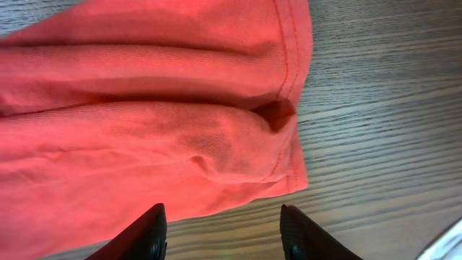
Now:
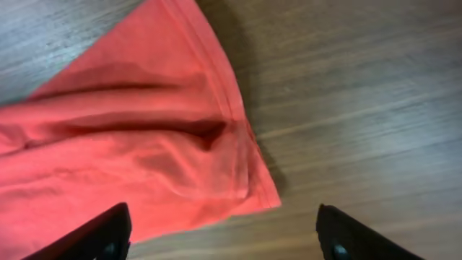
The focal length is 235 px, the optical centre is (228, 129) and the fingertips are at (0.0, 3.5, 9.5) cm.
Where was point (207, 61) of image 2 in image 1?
[290, 28]
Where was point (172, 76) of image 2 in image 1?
[238, 39]
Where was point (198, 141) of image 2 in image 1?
[262, 122]
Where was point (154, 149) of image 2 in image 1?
[208, 128]
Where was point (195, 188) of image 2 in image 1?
[242, 173]
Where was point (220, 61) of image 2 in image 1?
[304, 30]
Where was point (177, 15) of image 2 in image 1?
out of view
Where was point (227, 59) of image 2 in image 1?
[311, 28]
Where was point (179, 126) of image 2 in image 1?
[231, 101]
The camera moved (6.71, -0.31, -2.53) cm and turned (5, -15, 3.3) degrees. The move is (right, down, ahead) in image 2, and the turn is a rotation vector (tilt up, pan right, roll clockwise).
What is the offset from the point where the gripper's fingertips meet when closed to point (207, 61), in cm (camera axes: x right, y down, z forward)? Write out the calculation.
Same point in image 1: (290, 28)
Lens distortion: small
With the camera's turn undone = (290, 28) rotated by (-5, 15, -3.3) degrees = (353, 37)
Parallax in x = 353 - 207 = 146 px
Pixels from centre = 353 - 228 = 125 px
Depth = (focal length * move right - pixels from centre * move ahead) / parallax = (235 * 6.71 - 125 * (-2.53)) / 146 = (1576.85 - (-316.25)) / 146 = 1893.1 / 146 = 13.0 cm
Right of the camera = (x - centre x) * depth / focal length = (207 - 228) * 13.0 / 235 = -1.2 cm
Down from the camera = (y - centre y) * depth / focal length = (61 - 129) * 13.0 / 235 = -3.8 cm
From the fingertips = (right, down, depth) - fingertips = (-1.2, -3.8, 13.0) - (0.0, 3.5, 9.5) = (-1.2, -7.3, 3.5) cm
Between the fingers? no
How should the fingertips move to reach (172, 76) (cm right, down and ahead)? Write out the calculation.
Same point in image 1: (238, 39)
Lens distortion: small
With the camera's turn undone = (238, 39) rotated by (-5, 15, -3.3) degrees = (296, 56)
Parallax in x = 296 - 172 = 124 px
Pixels from centre = 296 - 228 = 68 px
Depth = (focal length * move right - pixels from centre * move ahead) / parallax = (235 * 6.71 - 68 * (-2.53)) / 124 = (1576.85 - (-172.04)) / 124 = 1748.89 / 124 = 14.1 cm
Right of the camera = (x - centre x) * depth / focal length = (172 - 228) * 14.1 / 235 = -3.4 cm
Down from the camera = (y - centre y) * depth / focal length = (76 - 129) * 14.1 / 235 = -3.2 cm
From the fingertips = (right, down, depth) - fingertips = (-3.4, -3.2, 14.1) - (0.0, 3.5, 9.5) = (-3.4, -6.7, 4.6) cm
Between the fingers? no
